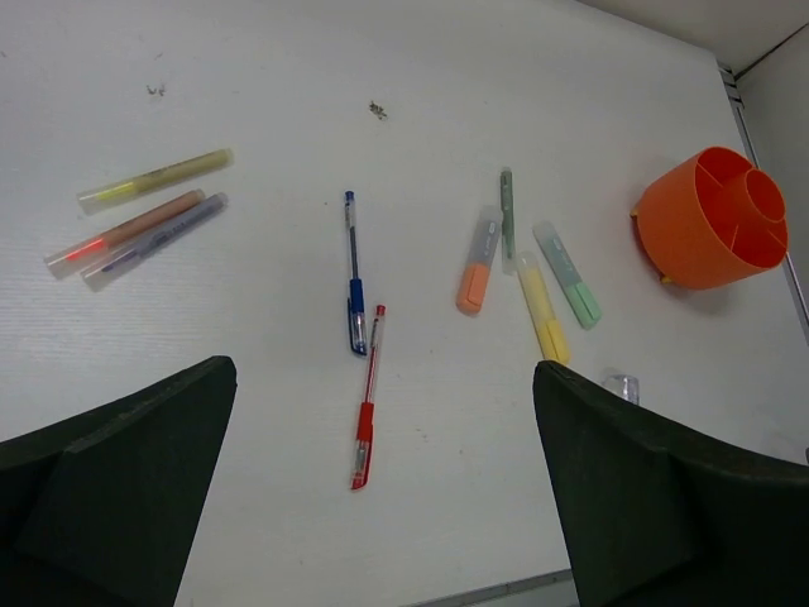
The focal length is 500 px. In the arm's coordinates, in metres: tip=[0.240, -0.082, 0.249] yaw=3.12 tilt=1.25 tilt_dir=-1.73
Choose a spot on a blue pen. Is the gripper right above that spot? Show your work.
Blue pen: pixel (124, 258)
Spot straight below the gripper: (257, 435)
Gap right in the picture ≈ -0.108 m
Gap up in the picture ≈ 0.120 m
Picture right, in the arm's axes = (cos(yaw), sin(yaw)) = (cos(3.12), sin(3.12)) = (-1.000, 0.022)
Picture up, in the arm's axes = (-sin(yaw), cos(yaw)) = (-0.022, -1.000)
Move = gap right · picture right + gap up · picture up = -0.108 · (-1.000, 0.022) + 0.120 · (-0.022, -1.000) = (0.105, -0.122) m
New position = tip + move = (0.240, -0.082) + (0.105, -0.122) = (0.345, -0.204) m
Distance to move = √(0.105² + (-0.122)²) = 0.161 m
Lined up (within 0.02 m)? 0.161 ≥ 0.02, so no
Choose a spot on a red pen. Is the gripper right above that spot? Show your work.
Red pen: pixel (360, 473)
Spot straight below the gripper: (257, 435)
Gap right in the picture ≈ 0.079 m
Gap up in the picture ≈ -0.024 m
Picture right, in the arm's axes = (cos(yaw), sin(yaw)) = (cos(3.12), sin(3.12)) = (-1.000, 0.022)
Picture up, in the arm's axes = (-sin(yaw), cos(yaw)) = (-0.022, -1.000)
Move = gap right · picture right + gap up · picture up = 0.079 · (-1.000, 0.022) + (-0.024) · (-0.022, -1.000) = (-0.078, 0.026) m
New position = tip + move = (0.240, -0.082) + (-0.078, 0.026) = (0.162, -0.056) m
Distance to move = √((-0.078)² + 0.026²) = 0.082 m
Lined up (within 0.02 m)? 0.082 ≥ 0.02, so no
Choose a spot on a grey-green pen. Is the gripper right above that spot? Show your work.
Grey-green pen: pixel (507, 190)
Spot straight below the gripper: (257, 435)
Gap right in the picture ≈ 0.226 m
Gap up in the picture ≈ 0.260 m
Picture right, in the arm's axes = (cos(yaw), sin(yaw)) = (cos(3.12), sin(3.12)) = (-1.000, 0.022)
Picture up, in the arm's axes = (-sin(yaw), cos(yaw)) = (-0.022, -1.000)
Move = gap right · picture right + gap up · picture up = 0.226 · (-1.000, 0.022) + 0.260 · (-0.022, -1.000) = (-0.232, -0.255) m
New position = tip + move = (0.240, -0.082) + (-0.232, -0.255) = (0.008, -0.337) m
Distance to move = √((-0.232)² + (-0.255)²) = 0.345 m
Lined up (within 0.02 m)? 0.345 ≥ 0.02, so no
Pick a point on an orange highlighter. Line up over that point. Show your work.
Orange highlighter: pixel (487, 233)
Spot straight below the gripper: (257, 435)
Gap right in the picture ≈ 0.198 m
Gap up in the picture ≈ 0.202 m
Picture right, in the arm's axes = (cos(yaw), sin(yaw)) = (cos(3.12), sin(3.12)) = (-1.000, 0.022)
Picture up, in the arm's axes = (-sin(yaw), cos(yaw)) = (-0.022, -1.000)
Move = gap right · picture right + gap up · picture up = 0.198 · (-1.000, 0.022) + 0.202 · (-0.022, -1.000) = (-0.202, -0.198) m
New position = tip + move = (0.240, -0.082) + (-0.202, -0.198) = (0.038, -0.280) m
Distance to move = √((-0.202)² + (-0.198)²) = 0.283 m
Lined up to begin with (within 0.02 m)? 0.283 ≥ 0.02, so no
